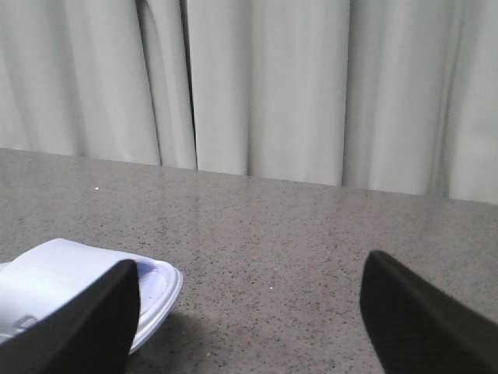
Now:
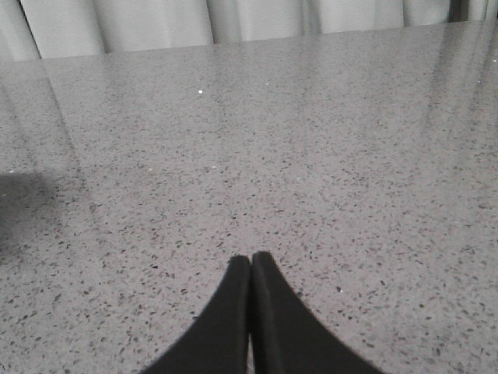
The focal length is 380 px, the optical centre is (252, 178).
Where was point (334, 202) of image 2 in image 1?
out of view
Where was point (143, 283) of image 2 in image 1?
out of view
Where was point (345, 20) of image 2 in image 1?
[474, 191]
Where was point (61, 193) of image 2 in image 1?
[215, 351]
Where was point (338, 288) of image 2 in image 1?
out of view
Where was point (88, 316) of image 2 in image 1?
out of view
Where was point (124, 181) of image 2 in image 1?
[264, 354]
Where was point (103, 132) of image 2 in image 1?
[246, 282]
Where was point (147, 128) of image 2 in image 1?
[282, 288]
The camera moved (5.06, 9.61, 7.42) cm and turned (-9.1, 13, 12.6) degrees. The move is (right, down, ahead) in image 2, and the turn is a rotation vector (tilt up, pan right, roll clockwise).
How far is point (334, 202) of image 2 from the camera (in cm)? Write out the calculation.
Same point in image 1: out of view, so can't triangulate
Depth ≈ 22.9 cm
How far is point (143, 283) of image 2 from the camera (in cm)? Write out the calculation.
Same point in image 1: out of view, so can't triangulate
Depth ≈ 18.7 cm
